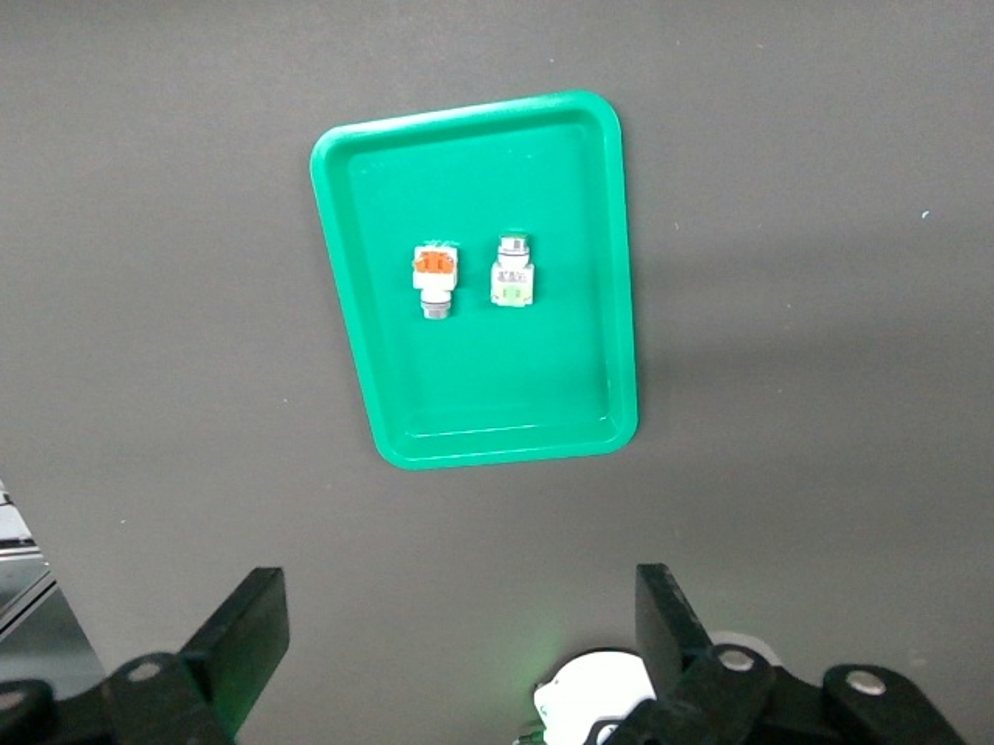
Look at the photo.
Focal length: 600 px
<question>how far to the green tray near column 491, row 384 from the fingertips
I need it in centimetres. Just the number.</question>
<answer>44.8</answer>
